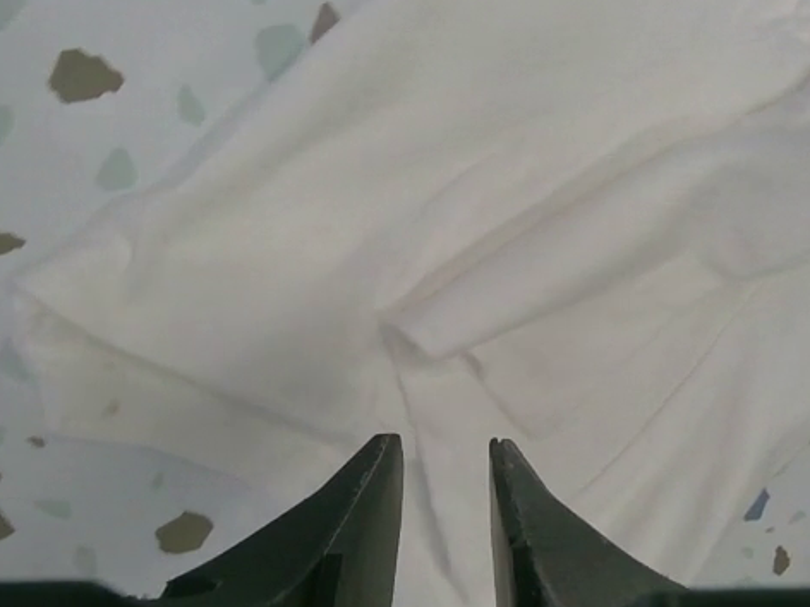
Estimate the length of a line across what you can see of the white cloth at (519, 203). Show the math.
Real size ≈ 23.0 cm
Opposite edges: (365, 8), (749, 493)
Apparent size = √((749 − 365)² + (493 − 8)²) = 619 px
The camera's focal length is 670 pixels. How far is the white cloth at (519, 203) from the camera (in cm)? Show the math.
Depth = focal length × real size ÷ apparent size = 670 × 23.0 ÷ 619 = 24.9 cm
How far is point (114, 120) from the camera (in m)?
0.199
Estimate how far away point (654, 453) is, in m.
0.259
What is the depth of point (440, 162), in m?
0.221
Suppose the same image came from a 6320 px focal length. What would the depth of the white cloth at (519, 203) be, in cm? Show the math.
Depth = focal length × real size ÷ apparent size = 6320 × 23.0 ÷ 619 = 234.8 cm
